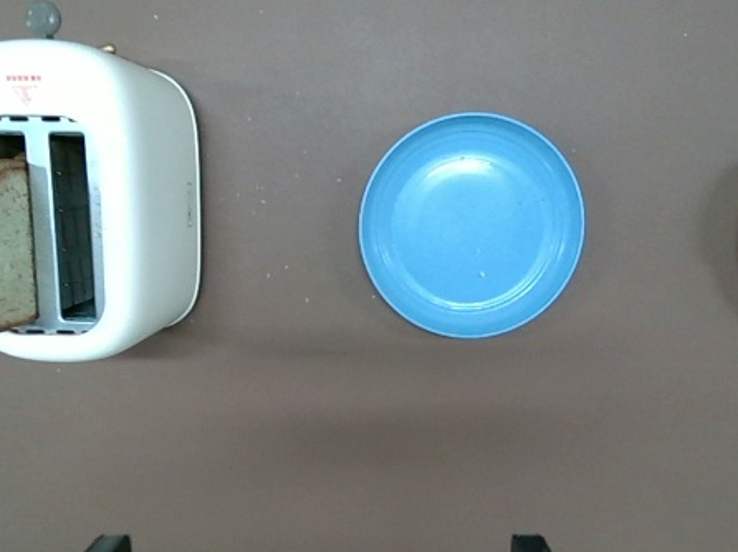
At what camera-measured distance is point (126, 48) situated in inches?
22.81

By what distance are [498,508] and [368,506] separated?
0.429ft

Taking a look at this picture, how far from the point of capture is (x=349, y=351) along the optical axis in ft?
2.009

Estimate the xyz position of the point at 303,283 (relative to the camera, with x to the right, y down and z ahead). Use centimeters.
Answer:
(-6.2, 0.7, 60.5)

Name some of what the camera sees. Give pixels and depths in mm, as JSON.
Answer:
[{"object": "blue plate", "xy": [470, 225], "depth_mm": 587}, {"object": "white toaster", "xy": [146, 199], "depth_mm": 458}]

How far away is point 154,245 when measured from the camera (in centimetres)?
47.3

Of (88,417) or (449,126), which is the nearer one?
(449,126)

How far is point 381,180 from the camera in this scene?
1.881ft

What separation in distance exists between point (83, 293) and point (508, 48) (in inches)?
16.18

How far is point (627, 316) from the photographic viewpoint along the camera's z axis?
601mm

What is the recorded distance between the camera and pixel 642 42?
568mm

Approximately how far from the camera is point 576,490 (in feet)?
2.051

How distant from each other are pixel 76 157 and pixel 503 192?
0.353 metres

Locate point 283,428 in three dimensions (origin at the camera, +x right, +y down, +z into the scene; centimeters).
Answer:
(-8.4, 15.1, 62.5)

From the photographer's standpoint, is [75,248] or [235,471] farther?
[235,471]

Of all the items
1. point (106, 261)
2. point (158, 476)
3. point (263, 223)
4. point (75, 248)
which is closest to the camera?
point (106, 261)

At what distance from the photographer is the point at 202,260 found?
604 millimetres

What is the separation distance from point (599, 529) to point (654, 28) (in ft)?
1.556
